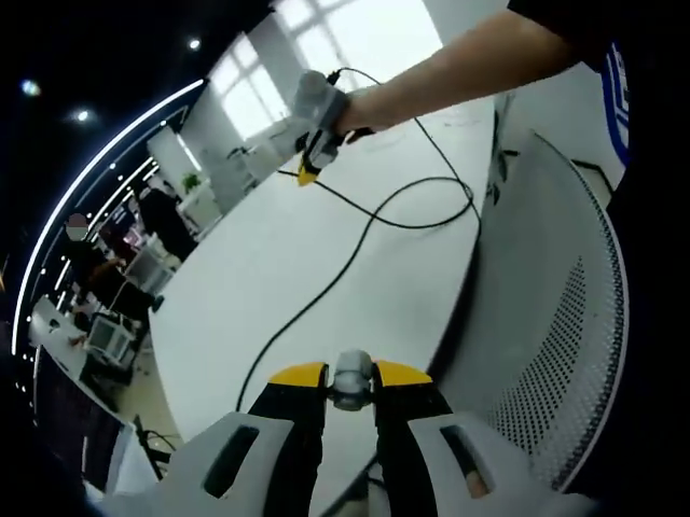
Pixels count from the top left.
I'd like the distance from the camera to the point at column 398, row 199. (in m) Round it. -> About 0.57 m.
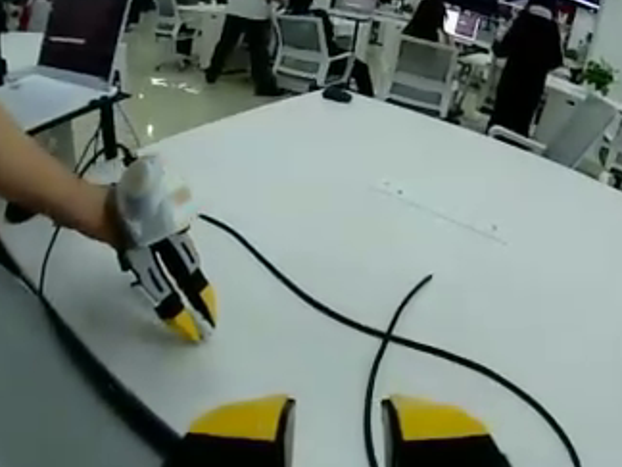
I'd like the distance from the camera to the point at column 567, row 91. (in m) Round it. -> About 2.54 m.
